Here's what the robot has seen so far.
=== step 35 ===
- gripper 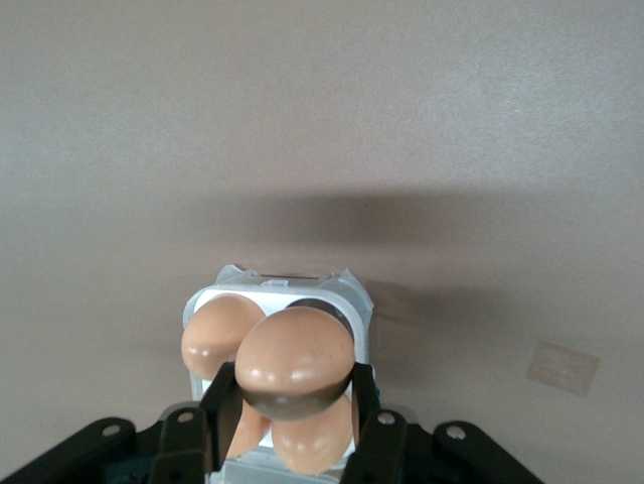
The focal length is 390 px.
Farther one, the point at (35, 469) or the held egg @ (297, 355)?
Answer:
The held egg @ (297, 355)
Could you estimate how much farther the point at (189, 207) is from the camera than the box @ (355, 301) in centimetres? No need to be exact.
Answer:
4 cm
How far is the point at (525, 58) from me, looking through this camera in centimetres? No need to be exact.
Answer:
18 cm
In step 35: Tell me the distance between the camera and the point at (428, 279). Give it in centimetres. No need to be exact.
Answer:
21 cm
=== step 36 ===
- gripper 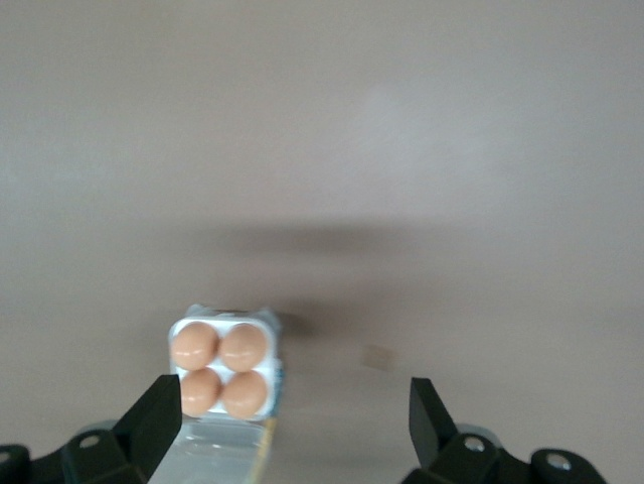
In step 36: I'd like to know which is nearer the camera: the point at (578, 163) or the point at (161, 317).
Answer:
The point at (578, 163)
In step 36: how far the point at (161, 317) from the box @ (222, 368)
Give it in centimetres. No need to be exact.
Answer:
9 cm
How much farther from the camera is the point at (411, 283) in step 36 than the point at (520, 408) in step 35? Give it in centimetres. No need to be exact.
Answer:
16 cm
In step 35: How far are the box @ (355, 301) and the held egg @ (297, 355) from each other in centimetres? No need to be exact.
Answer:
7 cm
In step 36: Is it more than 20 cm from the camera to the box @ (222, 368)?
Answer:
Yes
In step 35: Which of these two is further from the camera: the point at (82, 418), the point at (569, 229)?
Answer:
The point at (82, 418)
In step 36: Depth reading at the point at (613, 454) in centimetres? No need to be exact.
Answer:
37 cm
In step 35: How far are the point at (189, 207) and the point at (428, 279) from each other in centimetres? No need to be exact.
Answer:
15 cm
